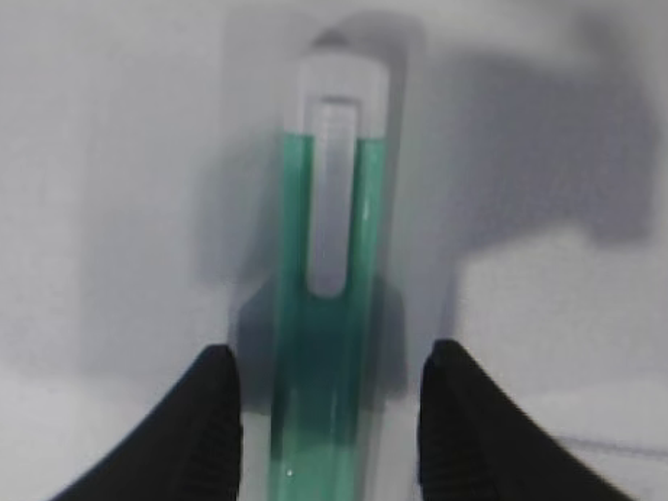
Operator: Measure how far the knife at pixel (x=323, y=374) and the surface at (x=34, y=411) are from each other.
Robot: 5.5 cm
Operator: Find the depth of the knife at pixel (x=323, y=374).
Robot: 11.5 cm
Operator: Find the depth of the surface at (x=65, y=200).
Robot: 11.7 cm
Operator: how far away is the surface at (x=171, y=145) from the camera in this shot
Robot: 11.4 cm
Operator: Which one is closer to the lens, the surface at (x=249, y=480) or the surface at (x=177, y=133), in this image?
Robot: the surface at (x=177, y=133)
